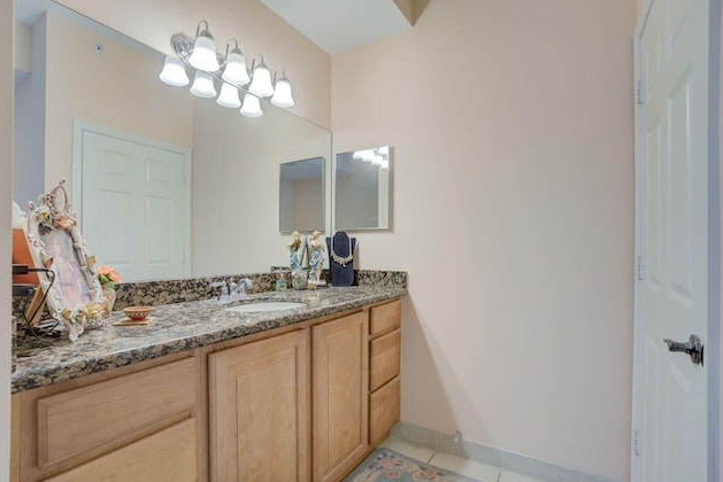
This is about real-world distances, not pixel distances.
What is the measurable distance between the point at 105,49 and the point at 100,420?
4.34 ft

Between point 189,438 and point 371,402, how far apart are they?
42.3 inches

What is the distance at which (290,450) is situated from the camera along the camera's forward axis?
131 cm

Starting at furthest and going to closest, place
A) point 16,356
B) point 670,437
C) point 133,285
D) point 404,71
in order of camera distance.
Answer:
point 404,71 → point 133,285 → point 670,437 → point 16,356

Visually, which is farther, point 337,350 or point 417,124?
point 417,124

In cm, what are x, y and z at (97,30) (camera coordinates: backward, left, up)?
(-131, 98, 78)

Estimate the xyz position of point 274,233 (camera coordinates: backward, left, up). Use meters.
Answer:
(-2.17, 0.54, 0.05)

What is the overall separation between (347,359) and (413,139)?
4.34 ft

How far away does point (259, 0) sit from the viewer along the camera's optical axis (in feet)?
6.40

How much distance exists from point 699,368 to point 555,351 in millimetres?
947

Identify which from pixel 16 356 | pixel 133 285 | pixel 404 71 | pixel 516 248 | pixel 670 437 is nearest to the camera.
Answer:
pixel 16 356

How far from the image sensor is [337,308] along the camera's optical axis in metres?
1.53

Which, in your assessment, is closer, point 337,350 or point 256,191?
point 337,350

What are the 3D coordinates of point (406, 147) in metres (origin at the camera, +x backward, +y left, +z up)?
(-2.14, -0.27, 0.57)

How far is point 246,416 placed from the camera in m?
1.14

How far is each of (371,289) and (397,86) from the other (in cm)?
127

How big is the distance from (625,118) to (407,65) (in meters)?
1.20

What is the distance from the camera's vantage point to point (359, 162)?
2319 mm

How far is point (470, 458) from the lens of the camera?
1905 millimetres

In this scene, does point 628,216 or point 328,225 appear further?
point 328,225

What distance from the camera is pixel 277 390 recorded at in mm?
1263

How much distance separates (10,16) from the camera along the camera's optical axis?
546mm

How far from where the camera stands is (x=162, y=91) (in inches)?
60.2
